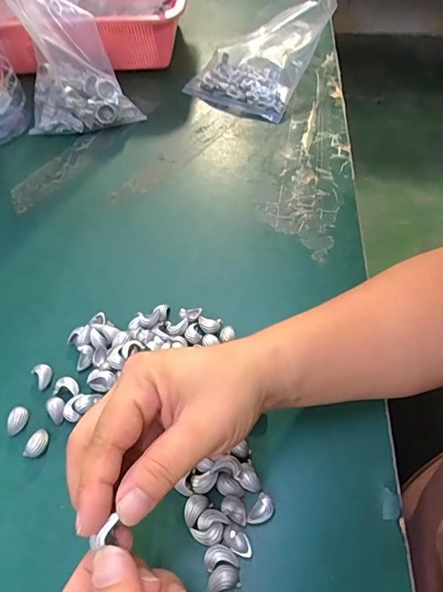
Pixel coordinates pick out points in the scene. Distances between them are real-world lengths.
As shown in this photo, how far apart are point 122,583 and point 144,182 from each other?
1.229ft

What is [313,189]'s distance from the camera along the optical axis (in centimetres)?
44.1

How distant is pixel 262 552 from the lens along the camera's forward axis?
0.854 feet

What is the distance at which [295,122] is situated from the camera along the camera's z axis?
0.505m

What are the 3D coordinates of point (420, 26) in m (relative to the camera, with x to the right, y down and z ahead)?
(0.941, -1.272, 2.011)

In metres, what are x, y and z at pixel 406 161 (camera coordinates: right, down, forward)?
(0.654, -0.477, 1.512)

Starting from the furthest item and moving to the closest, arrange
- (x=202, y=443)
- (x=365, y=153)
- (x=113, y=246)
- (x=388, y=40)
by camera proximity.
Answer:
(x=388, y=40) → (x=365, y=153) → (x=113, y=246) → (x=202, y=443)

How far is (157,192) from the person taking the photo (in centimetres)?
45.5

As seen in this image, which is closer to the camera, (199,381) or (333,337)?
(199,381)

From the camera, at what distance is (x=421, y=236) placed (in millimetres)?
1359

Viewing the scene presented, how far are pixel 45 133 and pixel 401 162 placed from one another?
4.362 feet

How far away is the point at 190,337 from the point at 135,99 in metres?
0.372

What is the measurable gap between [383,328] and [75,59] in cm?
45.1

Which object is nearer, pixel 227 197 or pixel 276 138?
pixel 227 197

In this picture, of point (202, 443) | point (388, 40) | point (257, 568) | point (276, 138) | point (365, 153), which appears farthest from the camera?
point (388, 40)

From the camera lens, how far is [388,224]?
4.545ft

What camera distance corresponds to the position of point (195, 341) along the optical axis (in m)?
0.342

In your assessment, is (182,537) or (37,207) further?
(37,207)

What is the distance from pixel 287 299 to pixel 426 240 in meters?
1.156

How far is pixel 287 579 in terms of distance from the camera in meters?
0.253

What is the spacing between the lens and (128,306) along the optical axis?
14.99 inches

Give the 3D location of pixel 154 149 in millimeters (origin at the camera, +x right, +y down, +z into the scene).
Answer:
(-78, -171, 498)

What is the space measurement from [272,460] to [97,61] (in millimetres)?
487
